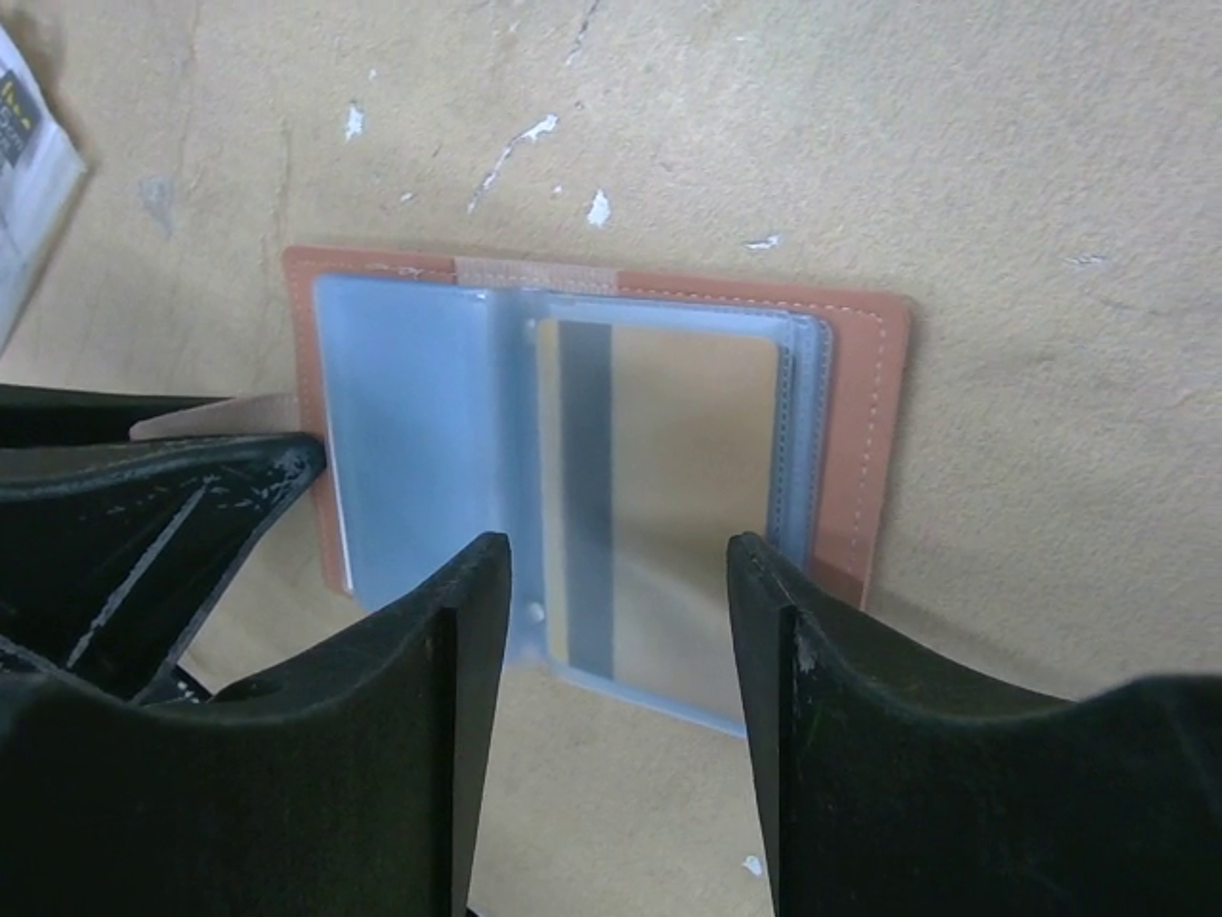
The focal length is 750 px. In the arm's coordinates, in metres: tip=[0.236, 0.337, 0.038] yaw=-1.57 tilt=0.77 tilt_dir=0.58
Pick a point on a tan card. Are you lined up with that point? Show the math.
Tan card: at (669, 488)
Spot straight below the gripper: (665, 516)
Gap right in the picture ≈ 0.001 m
Gap up in the picture ≈ 0.006 m
Picture right, in the arm's axes = (cos(yaw), sin(yaw)) = (cos(-1.57), sin(-1.57)) = (0.001, -1.000)
Picture up, in the arm's axes = (-sin(yaw), cos(yaw)) = (1.000, 0.001)
Move = gap right × picture right + gap up × picture up = 0.001 × (0.001, -1.000) + 0.006 × (1.000, 0.001) = (0.006, -0.001) m
Target = tip + move = (0.236, 0.337) + (0.006, -0.001) = (0.242, 0.336) m
Length of the move = √(0.006² + (-0.001)²) = 0.006 m
Lined up (within 0.02 m)? 0.006 < 0.02, so yes
